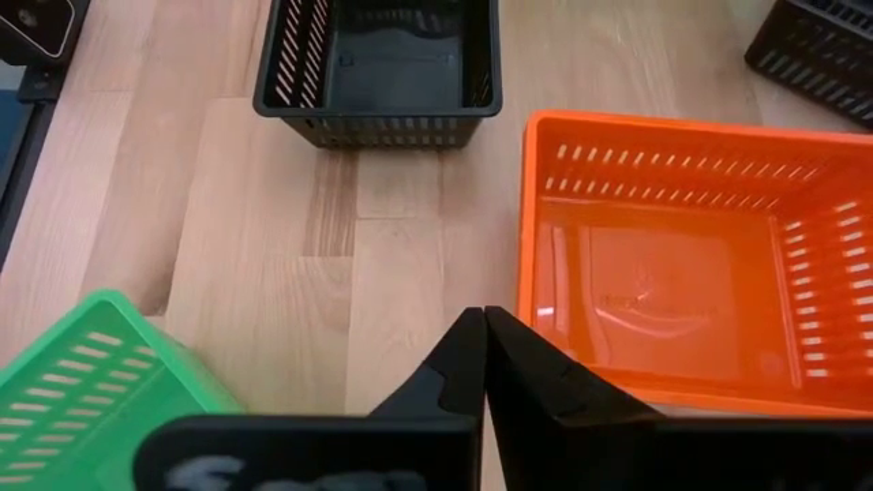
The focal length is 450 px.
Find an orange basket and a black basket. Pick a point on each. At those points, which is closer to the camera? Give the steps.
Orange basket: pixel (696, 274), depth ≈ 22.0 cm
Black basket: pixel (379, 74), depth ≈ 26.1 cm
Compare the depths: 22.0 < 26.1
Closer to the camera: orange basket
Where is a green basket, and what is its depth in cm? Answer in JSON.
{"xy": [104, 379], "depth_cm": 18.9}
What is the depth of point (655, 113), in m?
0.253
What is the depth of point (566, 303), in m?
0.216
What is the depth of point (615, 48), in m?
0.268
